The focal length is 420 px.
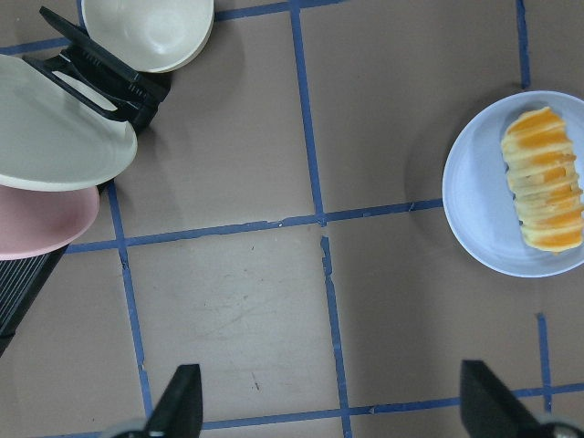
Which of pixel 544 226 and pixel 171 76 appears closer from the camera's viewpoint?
pixel 544 226

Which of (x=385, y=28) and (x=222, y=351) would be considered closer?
(x=385, y=28)

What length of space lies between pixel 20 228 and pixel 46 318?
0.183 m

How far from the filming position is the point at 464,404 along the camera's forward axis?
14.2 cm

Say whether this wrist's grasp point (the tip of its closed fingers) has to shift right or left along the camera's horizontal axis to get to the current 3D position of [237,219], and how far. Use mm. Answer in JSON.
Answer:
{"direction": "left", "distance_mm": 79}

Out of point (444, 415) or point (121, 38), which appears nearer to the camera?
point (121, 38)

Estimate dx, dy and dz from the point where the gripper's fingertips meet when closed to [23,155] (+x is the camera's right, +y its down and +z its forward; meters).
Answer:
(-0.244, -0.113, 0.200)

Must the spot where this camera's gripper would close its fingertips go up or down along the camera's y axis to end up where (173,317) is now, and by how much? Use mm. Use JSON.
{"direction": "down", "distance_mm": 58}

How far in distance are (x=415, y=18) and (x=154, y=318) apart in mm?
456

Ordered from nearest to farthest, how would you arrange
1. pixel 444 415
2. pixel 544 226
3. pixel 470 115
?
pixel 544 226 → pixel 470 115 → pixel 444 415

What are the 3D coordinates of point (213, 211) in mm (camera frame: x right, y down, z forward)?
(-95, -11, 493)

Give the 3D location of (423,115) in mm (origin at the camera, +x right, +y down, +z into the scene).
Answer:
(145, -118, 473)

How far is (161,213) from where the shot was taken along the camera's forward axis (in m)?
0.496

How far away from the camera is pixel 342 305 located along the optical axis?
499mm

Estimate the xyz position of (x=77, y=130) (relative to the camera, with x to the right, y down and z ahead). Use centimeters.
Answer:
(-22.8, -9.5, 44.4)

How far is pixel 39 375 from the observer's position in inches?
20.55

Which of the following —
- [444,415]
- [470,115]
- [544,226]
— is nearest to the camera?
[544,226]

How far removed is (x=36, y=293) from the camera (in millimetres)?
508

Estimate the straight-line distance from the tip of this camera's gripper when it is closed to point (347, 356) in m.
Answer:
0.363

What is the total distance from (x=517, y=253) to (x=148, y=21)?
0.488 meters

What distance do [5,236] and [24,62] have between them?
0.197 metres

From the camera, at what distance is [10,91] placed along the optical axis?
42.8 cm

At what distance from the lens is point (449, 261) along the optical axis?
1.603 feet

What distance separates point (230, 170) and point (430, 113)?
0.234 meters

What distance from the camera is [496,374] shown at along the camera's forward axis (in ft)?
1.640

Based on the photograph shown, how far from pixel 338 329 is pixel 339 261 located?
0.270ft

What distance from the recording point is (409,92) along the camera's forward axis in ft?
1.545
